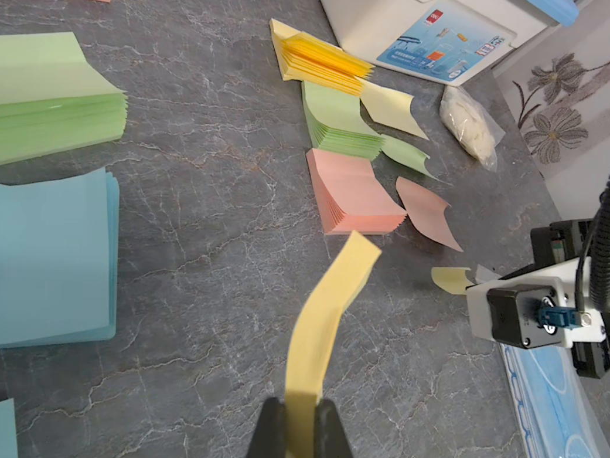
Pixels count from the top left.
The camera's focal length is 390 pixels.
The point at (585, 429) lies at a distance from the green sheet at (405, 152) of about 12.8 in.
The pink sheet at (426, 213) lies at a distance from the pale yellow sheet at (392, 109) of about 5.4 in.
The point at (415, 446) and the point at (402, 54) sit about 16.1 in from each other.
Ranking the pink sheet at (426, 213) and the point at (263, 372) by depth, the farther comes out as the pink sheet at (426, 213).
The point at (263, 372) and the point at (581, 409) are 14.9 in apart.
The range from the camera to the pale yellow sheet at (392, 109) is 19.3 in.
